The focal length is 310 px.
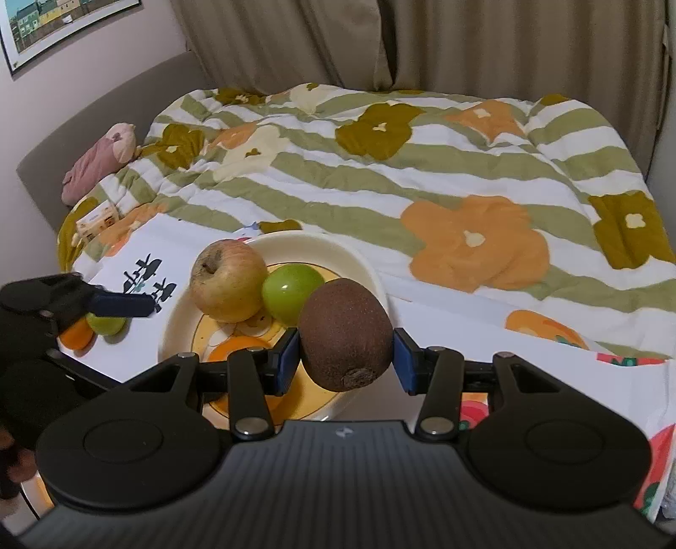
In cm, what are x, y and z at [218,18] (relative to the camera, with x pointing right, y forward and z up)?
(-61.8, 113.7, 120.4)

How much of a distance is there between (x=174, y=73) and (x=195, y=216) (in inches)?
41.61

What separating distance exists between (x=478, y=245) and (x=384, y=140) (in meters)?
0.417

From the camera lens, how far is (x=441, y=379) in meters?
0.078

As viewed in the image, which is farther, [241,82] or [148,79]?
[241,82]

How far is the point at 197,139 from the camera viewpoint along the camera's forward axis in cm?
107.4

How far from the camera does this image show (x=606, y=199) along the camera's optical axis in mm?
518

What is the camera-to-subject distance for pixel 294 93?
122.6cm

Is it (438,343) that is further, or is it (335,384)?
(438,343)

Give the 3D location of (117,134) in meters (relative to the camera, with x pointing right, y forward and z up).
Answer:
(-0.856, 0.903, 0.475)

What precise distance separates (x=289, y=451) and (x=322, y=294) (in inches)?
3.78

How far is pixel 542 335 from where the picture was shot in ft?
0.739

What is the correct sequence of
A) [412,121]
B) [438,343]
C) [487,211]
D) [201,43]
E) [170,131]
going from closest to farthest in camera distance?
[438,343] < [487,211] < [412,121] < [170,131] < [201,43]

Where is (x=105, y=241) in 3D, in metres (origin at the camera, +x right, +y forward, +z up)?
(-0.741, 0.779, 0.057)

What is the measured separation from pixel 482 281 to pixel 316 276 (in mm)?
343

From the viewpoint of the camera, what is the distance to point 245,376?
0.263ft

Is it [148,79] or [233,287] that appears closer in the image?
[233,287]

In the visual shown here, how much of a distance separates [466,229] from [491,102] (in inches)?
24.13

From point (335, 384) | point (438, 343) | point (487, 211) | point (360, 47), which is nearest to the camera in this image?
point (335, 384)

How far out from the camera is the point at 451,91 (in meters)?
1.029

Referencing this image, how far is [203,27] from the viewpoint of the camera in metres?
1.195

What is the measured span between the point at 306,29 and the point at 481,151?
927 mm

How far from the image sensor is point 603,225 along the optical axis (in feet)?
1.534
